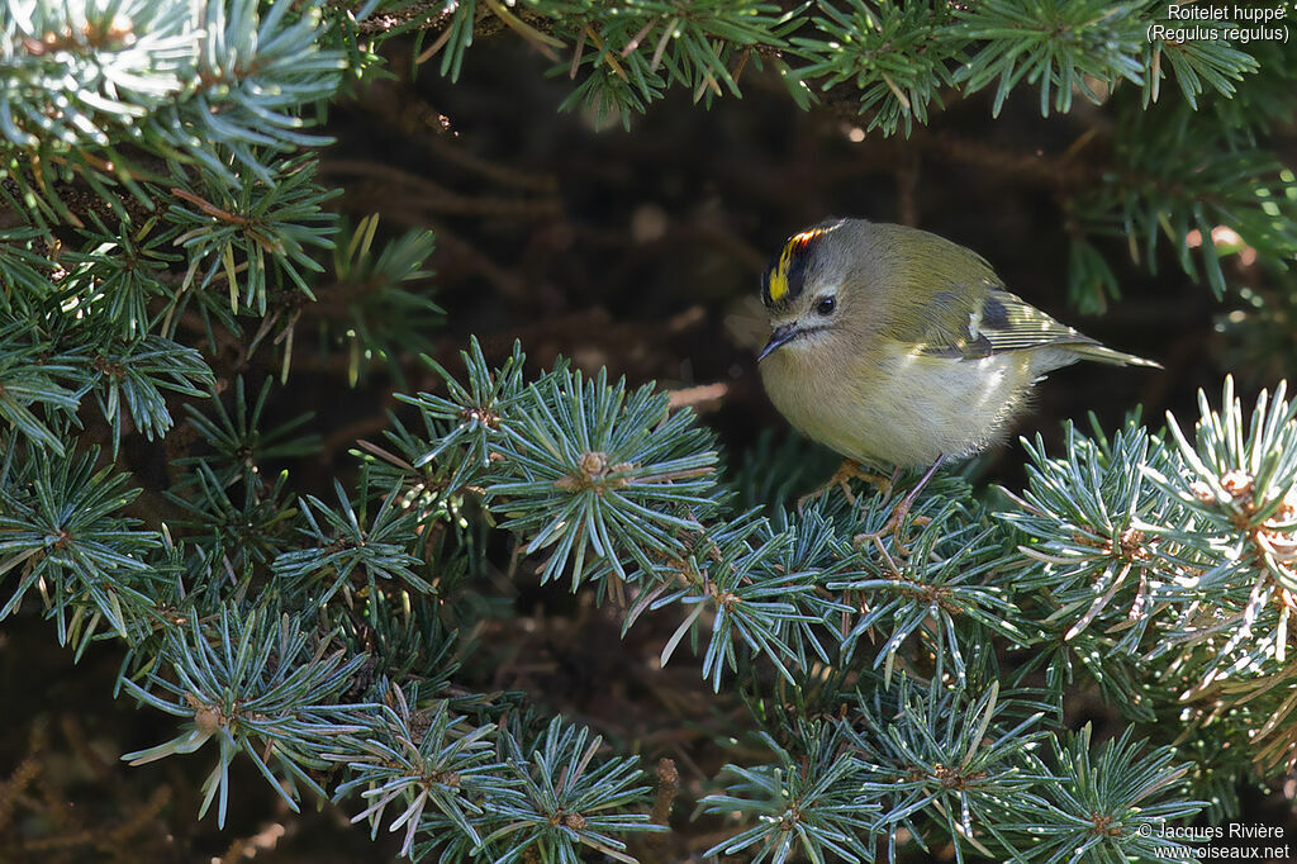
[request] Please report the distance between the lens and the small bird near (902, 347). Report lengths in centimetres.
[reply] 31.5 centimetres.
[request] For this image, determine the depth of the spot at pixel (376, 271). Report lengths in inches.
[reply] 10.7 inches.
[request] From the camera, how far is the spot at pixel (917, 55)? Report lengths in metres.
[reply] 0.231 metres.
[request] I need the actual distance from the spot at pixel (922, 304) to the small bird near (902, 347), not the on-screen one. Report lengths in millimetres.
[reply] 17 millimetres.
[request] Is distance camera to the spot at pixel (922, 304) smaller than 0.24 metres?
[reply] No.
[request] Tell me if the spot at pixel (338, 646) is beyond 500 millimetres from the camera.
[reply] No.
